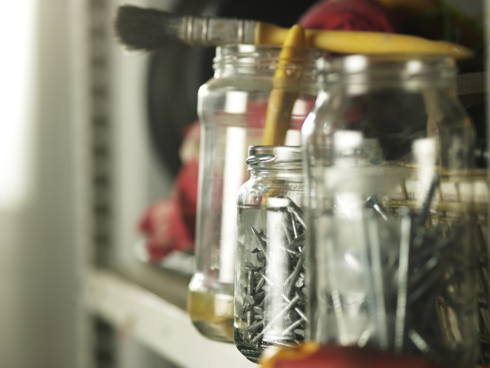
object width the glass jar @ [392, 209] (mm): 79
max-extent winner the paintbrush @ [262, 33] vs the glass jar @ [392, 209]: paintbrush
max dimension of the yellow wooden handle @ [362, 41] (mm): 121
